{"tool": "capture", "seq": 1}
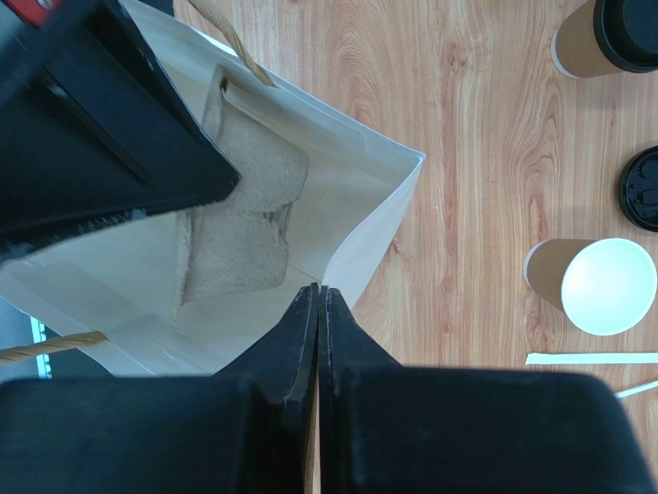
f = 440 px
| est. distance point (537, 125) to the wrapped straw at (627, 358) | 29 cm |
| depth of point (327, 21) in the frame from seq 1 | 43 cm |
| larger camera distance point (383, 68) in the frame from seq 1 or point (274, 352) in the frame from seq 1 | Point (383, 68) in the frame from seq 1 |
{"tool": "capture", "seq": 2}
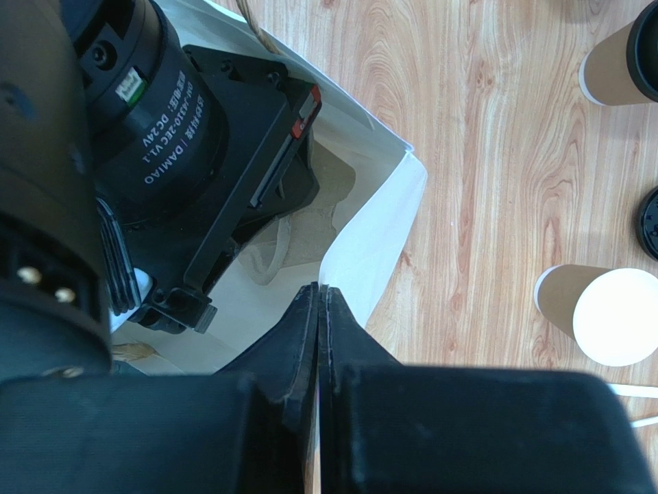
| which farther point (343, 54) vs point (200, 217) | Point (343, 54) |
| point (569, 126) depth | 46 cm |
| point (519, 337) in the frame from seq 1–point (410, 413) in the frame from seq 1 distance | 51 cm |
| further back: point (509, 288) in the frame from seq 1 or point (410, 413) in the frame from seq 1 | Point (509, 288) in the frame from seq 1 |
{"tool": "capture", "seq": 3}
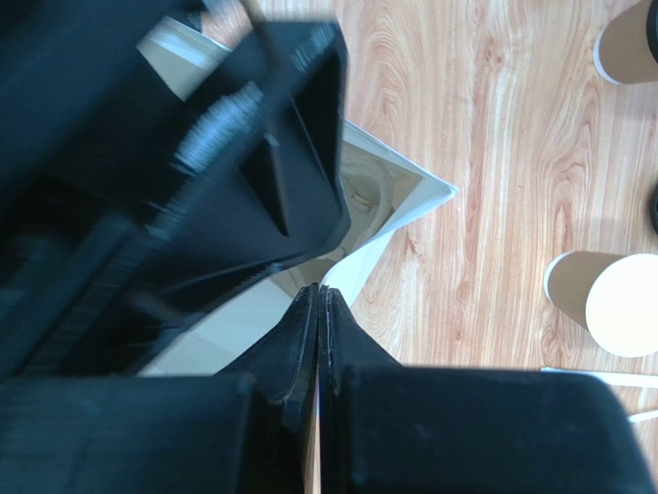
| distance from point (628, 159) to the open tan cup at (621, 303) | 17 cm |
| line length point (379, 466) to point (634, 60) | 46 cm |
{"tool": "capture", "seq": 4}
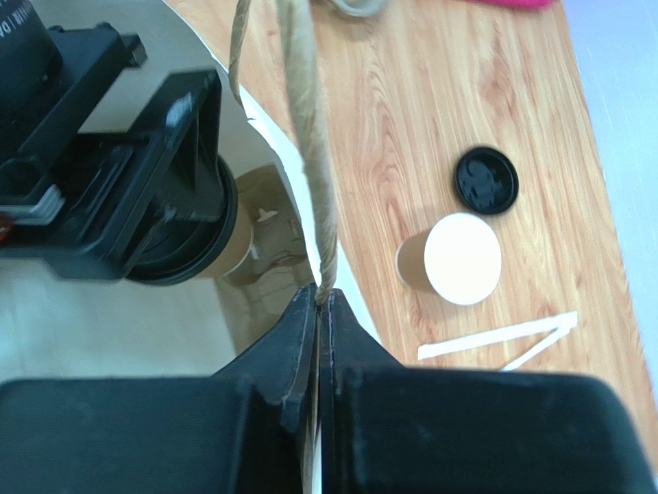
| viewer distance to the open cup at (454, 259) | 44 cm |
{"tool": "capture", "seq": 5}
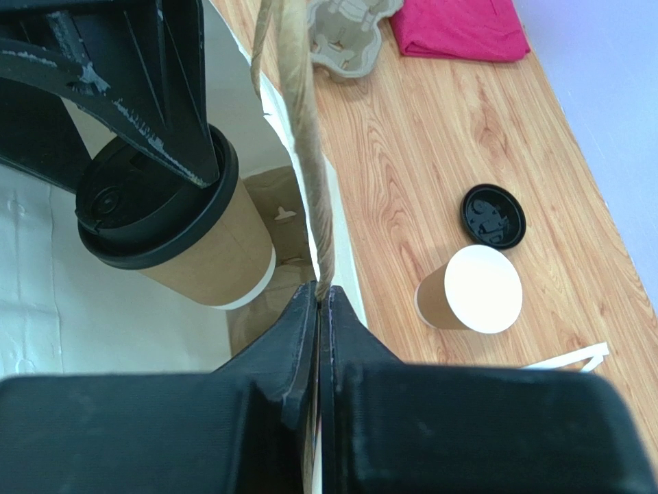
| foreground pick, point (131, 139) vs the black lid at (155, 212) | Point (131, 139) |
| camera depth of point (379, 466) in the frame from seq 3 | 3 cm |
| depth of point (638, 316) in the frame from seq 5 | 61 cm |
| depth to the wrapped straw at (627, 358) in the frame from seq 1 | 51 cm |
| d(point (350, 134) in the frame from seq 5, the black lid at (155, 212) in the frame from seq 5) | 40 cm |
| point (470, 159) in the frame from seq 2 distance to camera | 45 cm |
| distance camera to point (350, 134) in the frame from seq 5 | 56 cm |
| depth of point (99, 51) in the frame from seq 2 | 10 cm |
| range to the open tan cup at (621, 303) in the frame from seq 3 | 37 cm |
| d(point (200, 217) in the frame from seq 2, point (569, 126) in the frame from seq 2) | 44 cm |
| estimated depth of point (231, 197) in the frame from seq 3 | 9 cm |
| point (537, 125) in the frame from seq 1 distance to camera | 46 cm |
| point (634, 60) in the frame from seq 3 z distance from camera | 37 cm |
